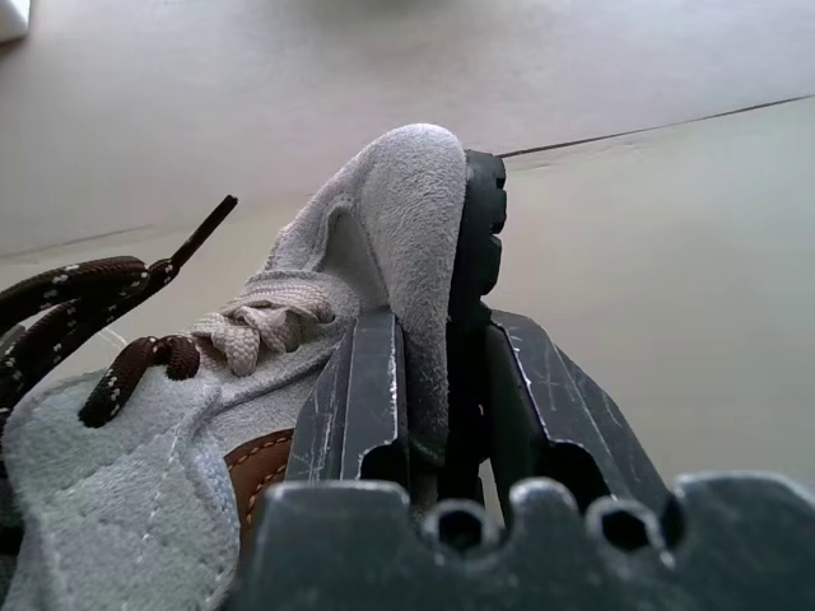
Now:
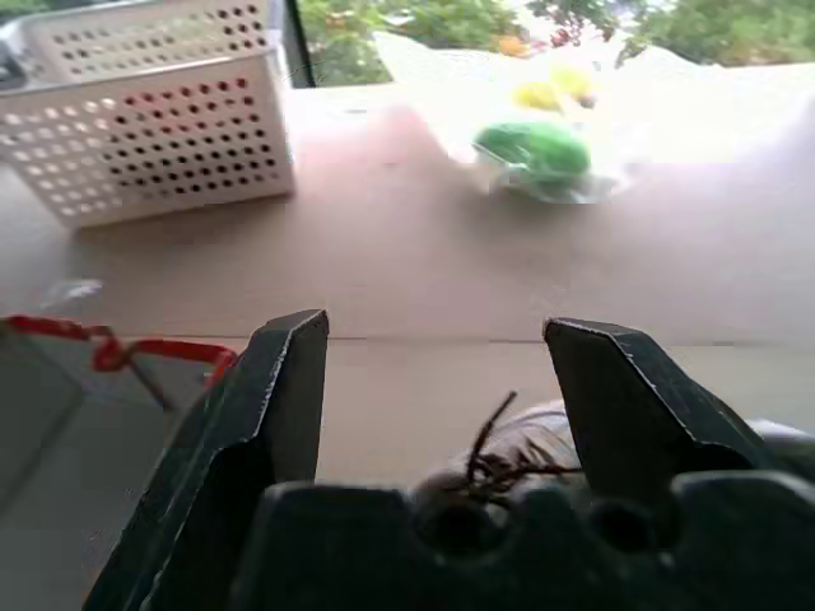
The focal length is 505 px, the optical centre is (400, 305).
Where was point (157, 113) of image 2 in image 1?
out of view
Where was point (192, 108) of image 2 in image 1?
out of view
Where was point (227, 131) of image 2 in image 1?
out of view
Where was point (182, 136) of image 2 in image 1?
out of view
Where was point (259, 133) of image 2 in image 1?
out of view
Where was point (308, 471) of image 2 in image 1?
on the gripper
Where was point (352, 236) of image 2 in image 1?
[144, 85]
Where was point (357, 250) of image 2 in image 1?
[150, 102]
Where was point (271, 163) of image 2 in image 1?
out of view
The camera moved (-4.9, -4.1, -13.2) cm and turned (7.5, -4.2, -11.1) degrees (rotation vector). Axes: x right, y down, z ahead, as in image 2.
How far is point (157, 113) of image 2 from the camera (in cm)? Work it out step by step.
Match in image 1: out of view, so can't triangulate
Depth ≈ 37.6 cm
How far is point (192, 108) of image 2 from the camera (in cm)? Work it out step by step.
Match in image 1: out of view, so can't triangulate
Depth ≈ 37.9 cm
